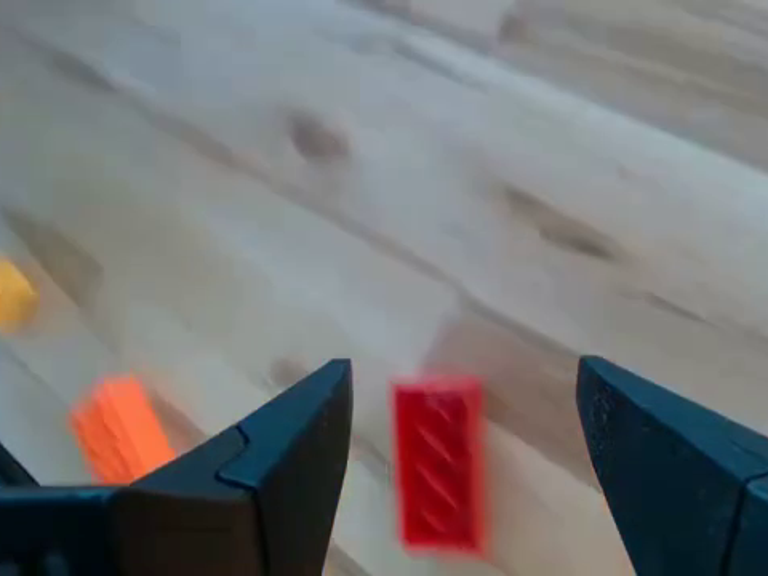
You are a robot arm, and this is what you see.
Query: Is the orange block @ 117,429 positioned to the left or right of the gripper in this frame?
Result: left
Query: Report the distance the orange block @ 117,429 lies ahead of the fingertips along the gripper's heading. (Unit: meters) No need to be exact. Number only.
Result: 0.12
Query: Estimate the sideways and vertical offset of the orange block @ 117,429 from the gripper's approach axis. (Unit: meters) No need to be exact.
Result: left by 0.16; down by 0.10
